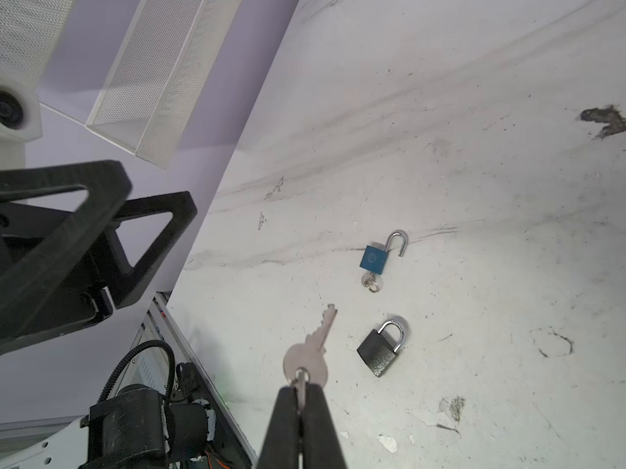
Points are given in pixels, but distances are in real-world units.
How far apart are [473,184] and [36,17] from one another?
504 millimetres

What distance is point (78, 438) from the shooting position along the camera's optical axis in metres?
0.306

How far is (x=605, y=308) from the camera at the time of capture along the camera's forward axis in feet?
0.712

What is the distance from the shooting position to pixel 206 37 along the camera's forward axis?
0.410 meters

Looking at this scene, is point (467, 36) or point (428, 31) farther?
point (428, 31)

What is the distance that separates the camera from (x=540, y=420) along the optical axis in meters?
0.221

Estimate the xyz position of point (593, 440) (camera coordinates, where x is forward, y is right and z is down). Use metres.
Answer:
(0.203, 0.181, 0.125)

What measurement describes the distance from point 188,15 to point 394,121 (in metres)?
0.385

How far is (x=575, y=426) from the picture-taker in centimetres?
21.0

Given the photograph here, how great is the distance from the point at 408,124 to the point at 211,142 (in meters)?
0.410

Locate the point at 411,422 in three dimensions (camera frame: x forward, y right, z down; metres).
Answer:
(0.268, 0.086, 0.155)

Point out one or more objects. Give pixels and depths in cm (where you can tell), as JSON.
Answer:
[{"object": "blue padlock", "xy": [374, 259], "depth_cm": 32.3}, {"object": "thin silver key", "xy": [312, 341]}, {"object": "dark padlock", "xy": [381, 350], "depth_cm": 29.0}]

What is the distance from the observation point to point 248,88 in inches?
24.46

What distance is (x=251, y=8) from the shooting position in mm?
580

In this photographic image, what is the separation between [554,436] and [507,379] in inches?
1.51

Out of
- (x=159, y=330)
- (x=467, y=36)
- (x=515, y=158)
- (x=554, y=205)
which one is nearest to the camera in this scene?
(x=554, y=205)

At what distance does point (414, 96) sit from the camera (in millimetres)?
363

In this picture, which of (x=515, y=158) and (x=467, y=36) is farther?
(x=467, y=36)
